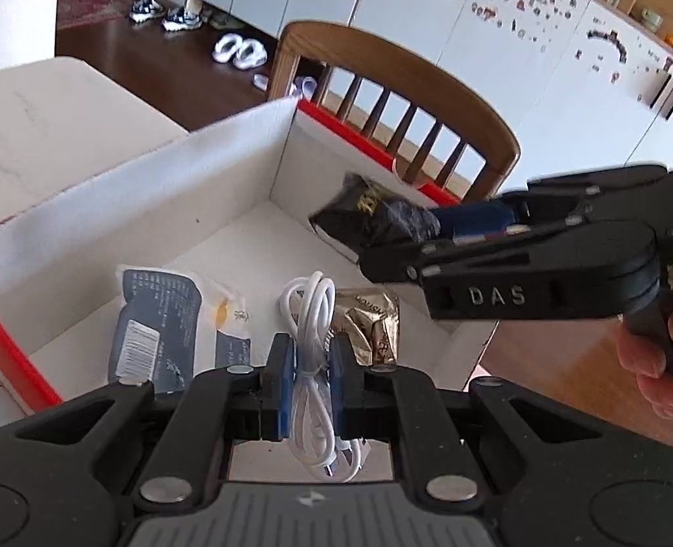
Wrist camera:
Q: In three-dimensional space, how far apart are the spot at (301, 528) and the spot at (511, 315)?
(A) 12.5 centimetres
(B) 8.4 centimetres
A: A
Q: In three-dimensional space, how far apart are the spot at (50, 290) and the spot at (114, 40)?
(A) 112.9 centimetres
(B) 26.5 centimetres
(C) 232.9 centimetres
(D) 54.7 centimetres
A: C
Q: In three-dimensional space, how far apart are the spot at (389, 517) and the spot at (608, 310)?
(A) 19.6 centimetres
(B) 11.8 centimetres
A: B
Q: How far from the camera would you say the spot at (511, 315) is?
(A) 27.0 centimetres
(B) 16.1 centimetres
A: B
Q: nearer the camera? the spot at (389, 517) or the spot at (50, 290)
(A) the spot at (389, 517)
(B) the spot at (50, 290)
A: A
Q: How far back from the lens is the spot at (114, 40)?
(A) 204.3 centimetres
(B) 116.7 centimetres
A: A
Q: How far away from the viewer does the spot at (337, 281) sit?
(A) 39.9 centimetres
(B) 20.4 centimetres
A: A
